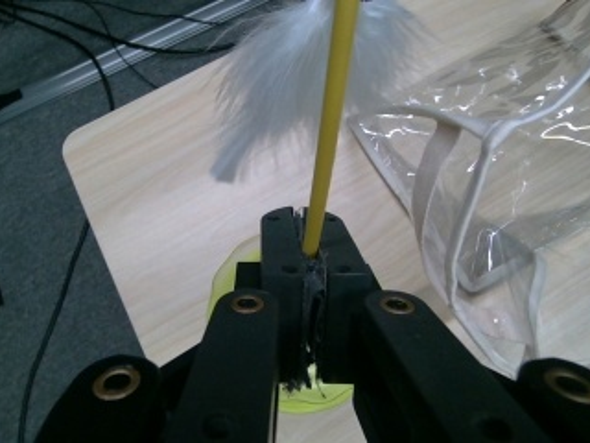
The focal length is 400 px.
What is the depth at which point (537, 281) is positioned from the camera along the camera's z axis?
37.8cm

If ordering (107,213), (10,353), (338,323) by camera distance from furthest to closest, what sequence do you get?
(10,353) > (107,213) > (338,323)

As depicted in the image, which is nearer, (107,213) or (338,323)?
(338,323)

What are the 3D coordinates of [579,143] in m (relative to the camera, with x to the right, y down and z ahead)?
(0.280, -0.077, 0.415)

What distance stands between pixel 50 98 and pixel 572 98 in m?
1.23

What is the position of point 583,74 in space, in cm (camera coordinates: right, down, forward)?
(16.2, -8.3, 23.7)

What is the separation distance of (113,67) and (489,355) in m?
1.22

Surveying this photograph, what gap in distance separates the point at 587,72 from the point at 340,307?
0.24m

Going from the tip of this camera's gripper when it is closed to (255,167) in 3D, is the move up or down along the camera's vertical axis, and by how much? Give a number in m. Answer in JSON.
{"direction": "up", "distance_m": 0.063}

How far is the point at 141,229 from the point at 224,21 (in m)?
1.00

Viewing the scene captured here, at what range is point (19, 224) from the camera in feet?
3.33

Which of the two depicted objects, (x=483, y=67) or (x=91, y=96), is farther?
(x=91, y=96)

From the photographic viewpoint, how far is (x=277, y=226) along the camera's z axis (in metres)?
0.12

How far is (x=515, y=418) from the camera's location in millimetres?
51

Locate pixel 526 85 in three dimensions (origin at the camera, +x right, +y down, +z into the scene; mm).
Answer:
(237, -139, 429)

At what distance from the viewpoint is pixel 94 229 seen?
1.274ft

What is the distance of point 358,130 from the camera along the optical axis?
415mm

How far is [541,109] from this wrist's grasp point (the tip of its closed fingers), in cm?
19.4

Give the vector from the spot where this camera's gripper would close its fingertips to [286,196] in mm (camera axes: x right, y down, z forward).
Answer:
(-10, -32, 285)

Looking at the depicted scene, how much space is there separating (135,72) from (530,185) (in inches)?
42.75

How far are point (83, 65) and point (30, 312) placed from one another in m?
0.72

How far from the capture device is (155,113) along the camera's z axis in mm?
422

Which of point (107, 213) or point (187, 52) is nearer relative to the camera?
point (107, 213)

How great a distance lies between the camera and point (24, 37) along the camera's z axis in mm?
1162

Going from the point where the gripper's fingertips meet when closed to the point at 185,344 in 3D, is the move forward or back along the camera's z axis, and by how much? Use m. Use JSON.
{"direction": "forward", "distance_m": 0.248}

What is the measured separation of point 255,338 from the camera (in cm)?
6.5

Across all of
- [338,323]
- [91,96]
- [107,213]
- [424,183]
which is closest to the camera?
[338,323]
